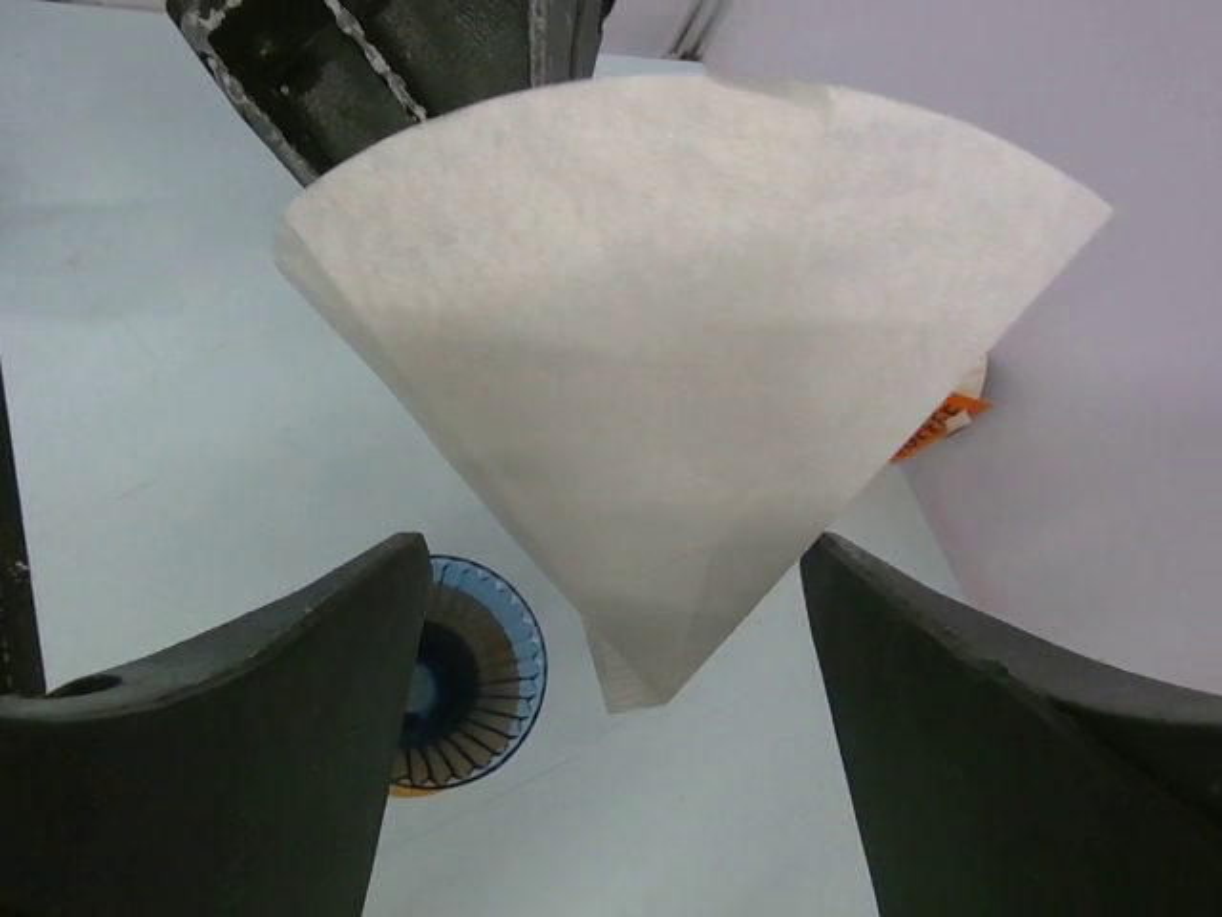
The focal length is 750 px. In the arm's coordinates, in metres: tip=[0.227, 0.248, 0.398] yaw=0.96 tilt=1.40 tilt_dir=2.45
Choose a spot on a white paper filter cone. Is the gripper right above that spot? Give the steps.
White paper filter cone: at (669, 306)
Spot straight below the gripper: (613, 547)
Gap right in the image ≈ -0.011 m, after correcting for the viewing angle (in raw pixels, the point is right of the landing spot)
Gap up in the image ≈ 0.019 m
Image right, in the arm's axes = (cos(yaw), sin(yaw)) = (cos(0.96), sin(0.96)) = (0.574, 0.819)
Image up, in the arm's axes = (-sin(yaw), cos(yaw)) = (-0.819, 0.574)
Move = gap right × image right + gap up × image up = -0.011 × (0.574, 0.819) + 0.019 × (-0.819, 0.574) = (-0.022, 0.002) m
New position = tip + move = (0.227, 0.248) + (-0.022, 0.002) = (0.205, 0.250) m
Length of the move = √((-0.022)² + 0.002²) = 0.022 m
Lined up (within 0.02 m)? 0.022 ≥ 0.02, so no
